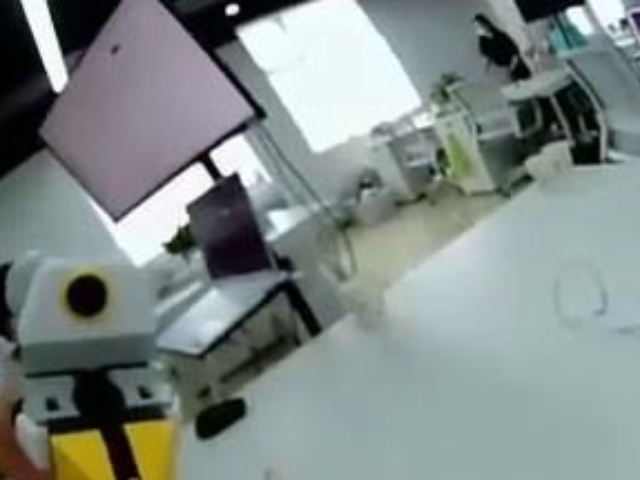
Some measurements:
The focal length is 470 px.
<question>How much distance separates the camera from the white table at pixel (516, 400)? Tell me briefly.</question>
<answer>That's 0.47 m.</answer>
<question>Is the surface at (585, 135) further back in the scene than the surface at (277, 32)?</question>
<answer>No.</answer>
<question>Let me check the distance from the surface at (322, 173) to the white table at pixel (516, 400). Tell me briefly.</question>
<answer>Roughly 4.87 m in a straight line.</answer>
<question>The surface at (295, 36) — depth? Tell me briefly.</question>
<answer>I'd estimate 5.25 m.</answer>
